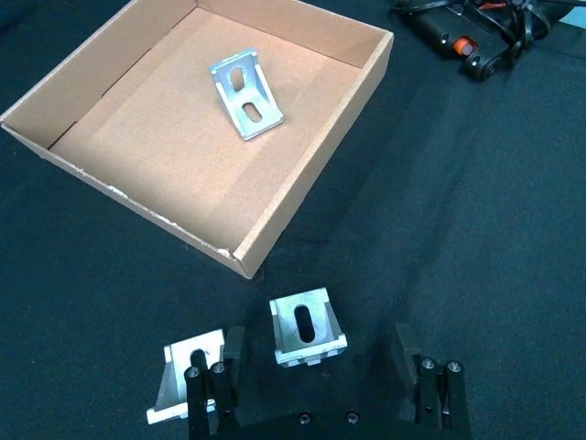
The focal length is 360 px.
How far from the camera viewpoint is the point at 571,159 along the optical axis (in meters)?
0.256

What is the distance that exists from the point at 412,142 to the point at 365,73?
0.204 feet

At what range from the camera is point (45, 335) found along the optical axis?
22.1cm

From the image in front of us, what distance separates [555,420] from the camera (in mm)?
191

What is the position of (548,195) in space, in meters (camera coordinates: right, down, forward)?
(0.177, -0.017, 0.246)

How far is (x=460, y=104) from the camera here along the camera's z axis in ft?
0.924

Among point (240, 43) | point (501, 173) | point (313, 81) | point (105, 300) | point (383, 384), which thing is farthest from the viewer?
point (240, 43)

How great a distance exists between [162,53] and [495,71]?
0.284 m

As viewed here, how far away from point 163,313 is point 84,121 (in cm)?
17.5

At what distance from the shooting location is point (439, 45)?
0.295m

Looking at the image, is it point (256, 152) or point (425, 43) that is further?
point (425, 43)

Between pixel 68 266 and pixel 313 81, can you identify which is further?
pixel 313 81

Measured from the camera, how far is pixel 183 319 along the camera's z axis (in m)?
0.222

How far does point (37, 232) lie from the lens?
252 millimetres

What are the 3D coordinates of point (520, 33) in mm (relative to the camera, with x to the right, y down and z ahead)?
(171, -141, 268)

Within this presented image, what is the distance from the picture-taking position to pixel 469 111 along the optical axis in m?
0.279

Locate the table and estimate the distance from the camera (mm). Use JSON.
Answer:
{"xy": [476, 230], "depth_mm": 238}

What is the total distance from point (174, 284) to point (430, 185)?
0.187 m

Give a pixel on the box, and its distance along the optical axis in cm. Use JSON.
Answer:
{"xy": [311, 165], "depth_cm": 22.8}
